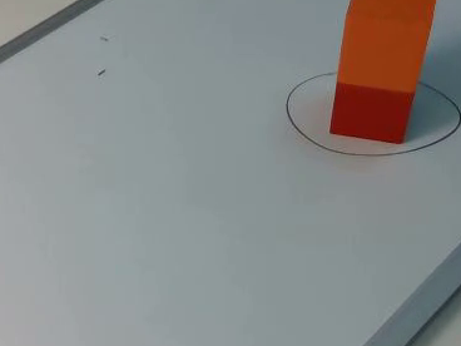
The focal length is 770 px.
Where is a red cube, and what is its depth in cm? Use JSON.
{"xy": [372, 112], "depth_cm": 50.7}
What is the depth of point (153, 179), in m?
0.52
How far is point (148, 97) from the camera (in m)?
0.57
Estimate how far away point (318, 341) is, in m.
0.44
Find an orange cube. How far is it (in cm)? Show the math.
Position in the image: (390, 29)
Endpoints: (339, 47), (423, 63)
Apparent size = √((423 - 339)² + (63 - 47)²) = 86 px
Real size ≈ 5.1 cm
Depth = focal length · real size / apparent size = 770 · 5.1 / 86 = 45.7 cm
